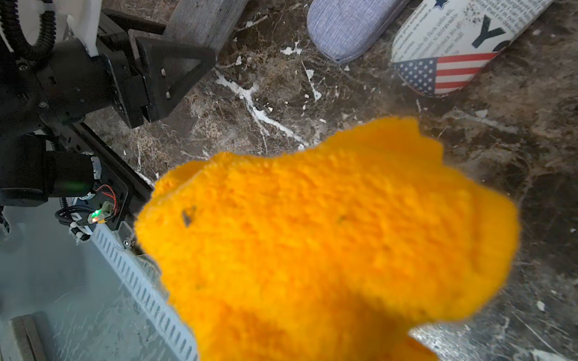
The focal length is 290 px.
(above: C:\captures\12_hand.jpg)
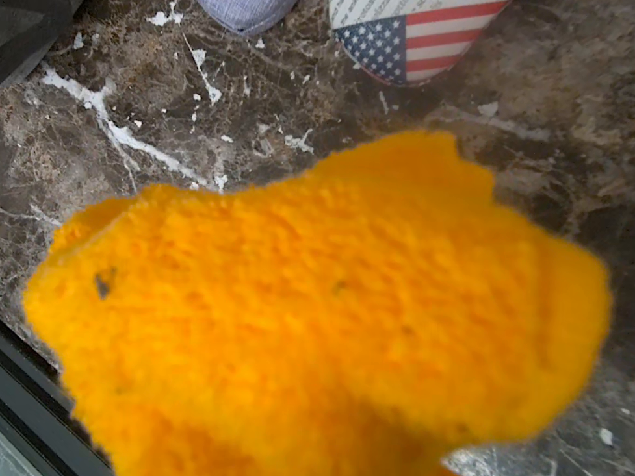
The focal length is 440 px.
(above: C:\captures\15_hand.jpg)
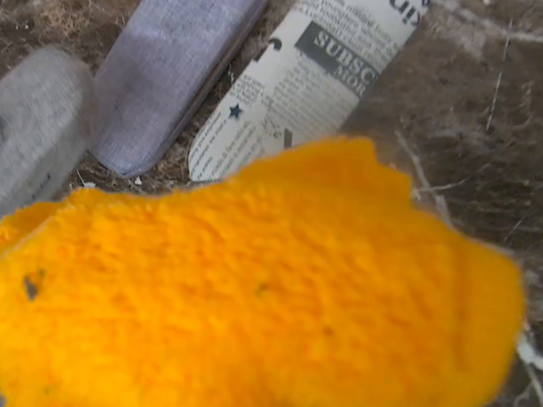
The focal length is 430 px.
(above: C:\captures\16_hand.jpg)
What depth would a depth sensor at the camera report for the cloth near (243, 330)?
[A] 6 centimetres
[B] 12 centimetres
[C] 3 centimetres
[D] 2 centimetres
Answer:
[A]
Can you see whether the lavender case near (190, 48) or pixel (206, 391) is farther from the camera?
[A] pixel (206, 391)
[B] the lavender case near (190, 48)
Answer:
[B]
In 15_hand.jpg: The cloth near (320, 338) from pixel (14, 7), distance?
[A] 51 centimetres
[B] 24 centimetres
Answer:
[B]
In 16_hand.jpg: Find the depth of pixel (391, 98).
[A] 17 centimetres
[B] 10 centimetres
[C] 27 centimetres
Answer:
[C]
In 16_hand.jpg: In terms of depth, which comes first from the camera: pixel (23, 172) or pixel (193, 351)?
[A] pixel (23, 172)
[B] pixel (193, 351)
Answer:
[B]
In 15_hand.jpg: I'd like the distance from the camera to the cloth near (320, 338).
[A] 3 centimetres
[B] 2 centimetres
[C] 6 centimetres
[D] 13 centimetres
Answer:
[C]
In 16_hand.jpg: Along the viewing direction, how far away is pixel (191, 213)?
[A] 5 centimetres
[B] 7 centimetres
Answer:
[B]
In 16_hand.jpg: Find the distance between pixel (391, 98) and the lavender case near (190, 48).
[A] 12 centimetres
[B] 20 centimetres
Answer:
[A]
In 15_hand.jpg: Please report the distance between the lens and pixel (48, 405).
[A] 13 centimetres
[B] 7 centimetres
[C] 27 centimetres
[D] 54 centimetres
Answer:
[C]
